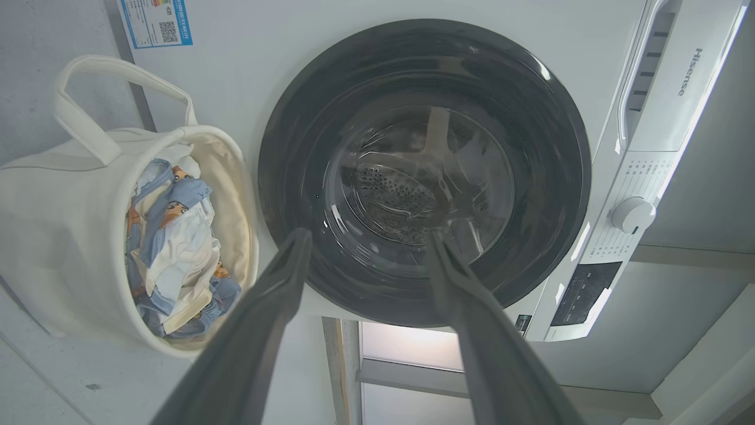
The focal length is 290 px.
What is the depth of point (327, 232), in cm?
51.1
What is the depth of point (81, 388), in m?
0.421
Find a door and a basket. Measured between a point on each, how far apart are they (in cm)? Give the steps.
Door: pixel (554, 177), depth ≈ 39.5 cm
Basket: pixel (53, 236), depth ≈ 26.6 cm
Gap in the image plane ≈ 55.7 cm
Depth gap = 39.5 − 26.6 = 12.9 cm
Distance = √(gap in the image plane² + depth gap²) = √(55.7² + 12.9²) = 57.2 cm
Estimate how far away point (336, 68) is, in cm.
37.0
